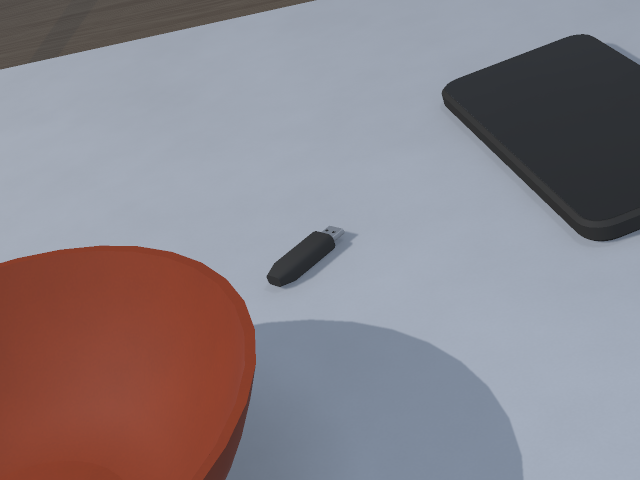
| the phone at <563, 129> range from camera (cm) | 44.5 |
| the spot at <612, 38> to the spot at <594, 123> depth separation (cm) | 7.9 |
| spatial distance the phone at <563, 129> to the plug at <303, 256> (cm) | 11.2 |
| range to the spot at <31, 323> (cm) | 38.4 |
| proximity winner the spot at <445, 82> vs the plug at <303, 256> | plug at <303, 256> |
| est. distance the spot at <612, 38> to the spot at <31, 323> (cm) | 29.0 |
| farther from camera (the spot at <184, 288> vs the spot at <102, 2>) | spot at <102, 2> |
